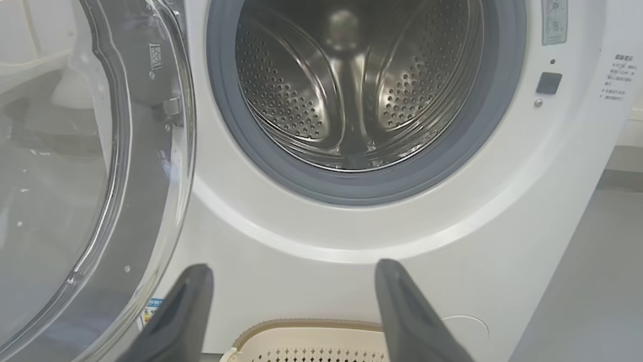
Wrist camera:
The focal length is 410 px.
Which is nearest the camera out of pixel (237, 97) and pixel (97, 277)? -> Pixel (97, 277)
Let me check the distance from pixel (97, 277) to pixel (526, 194). -> Approx. 456 mm
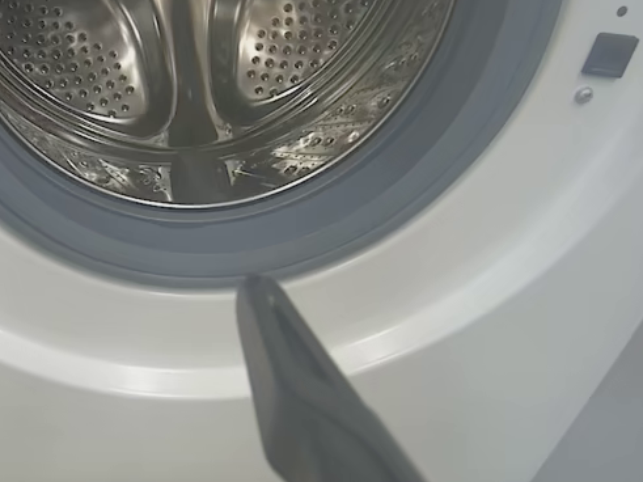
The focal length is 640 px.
Which is nearest the camera out of pixel (529, 3) and pixel (494, 335)? -> Pixel (529, 3)
Let me check the distance from pixel (134, 321) to pixel (494, 335). -> Approx. 220 mm
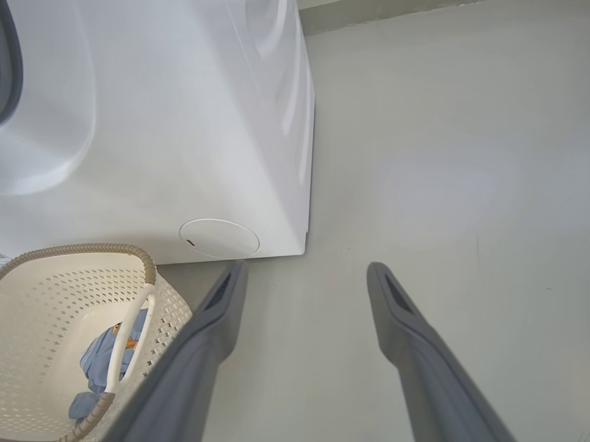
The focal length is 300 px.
Which is nearest the camera out of pixel (351, 249) and pixel (505, 323)? -> Pixel (505, 323)
Let me check the distance from pixel (351, 249) to pixel (64, 121). -> Approx. 361 mm
